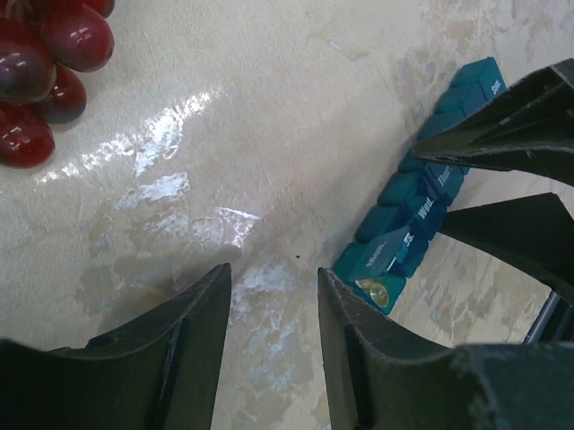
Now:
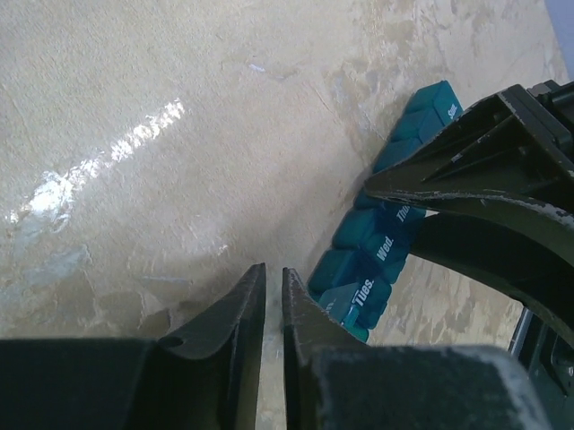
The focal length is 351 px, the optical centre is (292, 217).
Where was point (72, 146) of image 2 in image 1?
[187, 90]
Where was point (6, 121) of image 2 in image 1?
[144, 63]
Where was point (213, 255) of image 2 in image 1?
[282, 201]
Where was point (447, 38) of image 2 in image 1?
[503, 41]
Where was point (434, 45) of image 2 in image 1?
[490, 46]
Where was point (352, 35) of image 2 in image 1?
[418, 27]
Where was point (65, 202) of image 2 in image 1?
[177, 136]
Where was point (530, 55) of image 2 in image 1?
out of view
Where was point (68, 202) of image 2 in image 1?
[179, 136]
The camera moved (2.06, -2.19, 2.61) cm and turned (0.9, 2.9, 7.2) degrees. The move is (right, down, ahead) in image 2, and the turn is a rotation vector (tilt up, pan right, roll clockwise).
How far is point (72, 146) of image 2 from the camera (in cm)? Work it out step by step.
Match in image 1: (187, 90)
Lens distortion: small
Corrected for the turn = (187, 90) rotated by (-0.9, -2.9, -7.2) degrees = (153, 109)
Shift in x = 153 - 72 = 81 px
Pixels from centre = 153 - 292 = -139 px
Depth = (focal length * move right - pixels from centre * move ahead) / shift = (351 * 2.06 - (-139) * 2.61) / 81 = (723.06 - (-362.79)) / 81 = 1085.85 / 81 = 13.4 cm
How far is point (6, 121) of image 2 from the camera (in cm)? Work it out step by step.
Match in image 1: (144, 63)
Lens distortion: small
Corrected for the turn = (144, 63) rotated by (-0.9, -2.9, -7.2) degrees = (105, 87)
Shift in x = 105 - 6 = 99 px
Pixels from centre = 105 - 292 = -187 px
Depth = (focal length * move right - pixels from centre * move ahead) / shift = (351 * 2.06 - (-187) * 2.61) / 99 = (723.06 - (-488.07)) / 99 = 1211.13 / 99 = 12.2 cm
